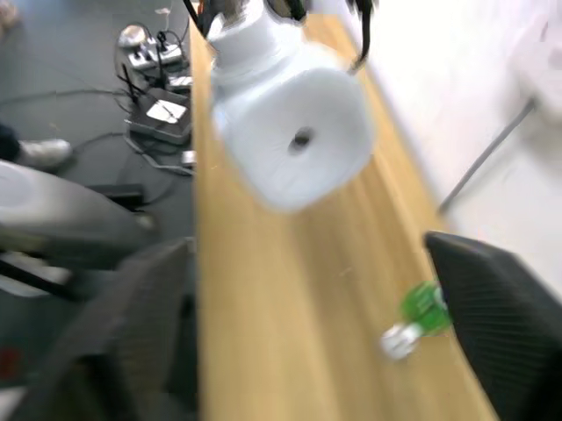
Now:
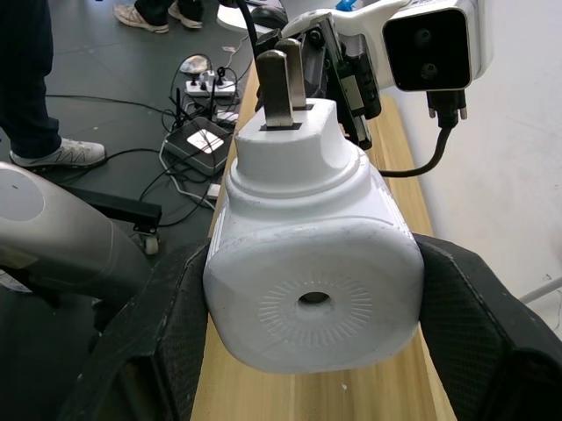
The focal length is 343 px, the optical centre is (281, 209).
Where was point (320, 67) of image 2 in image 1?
out of view
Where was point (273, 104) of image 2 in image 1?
moved
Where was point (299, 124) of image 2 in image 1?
moved
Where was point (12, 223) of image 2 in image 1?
[12, 210]
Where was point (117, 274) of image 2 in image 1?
[122, 240]
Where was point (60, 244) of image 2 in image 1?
[62, 221]
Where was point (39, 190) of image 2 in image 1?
[26, 177]
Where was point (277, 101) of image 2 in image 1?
moved
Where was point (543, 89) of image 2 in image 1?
out of view
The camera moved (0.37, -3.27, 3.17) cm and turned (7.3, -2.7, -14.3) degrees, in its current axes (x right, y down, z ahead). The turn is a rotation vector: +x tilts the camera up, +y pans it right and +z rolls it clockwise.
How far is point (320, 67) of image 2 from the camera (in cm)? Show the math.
In image 1: out of view, so can't triangulate
Depth ≈ 16.2 cm
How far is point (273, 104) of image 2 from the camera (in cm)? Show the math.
In image 1: it moved, so can't triangulate
Depth ≈ 8.2 cm
